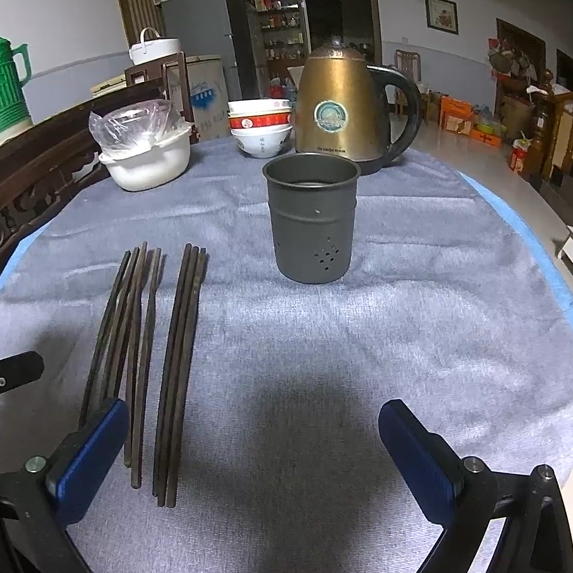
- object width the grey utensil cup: 70mm
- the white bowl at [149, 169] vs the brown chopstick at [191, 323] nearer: the brown chopstick
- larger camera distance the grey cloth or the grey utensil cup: the grey utensil cup
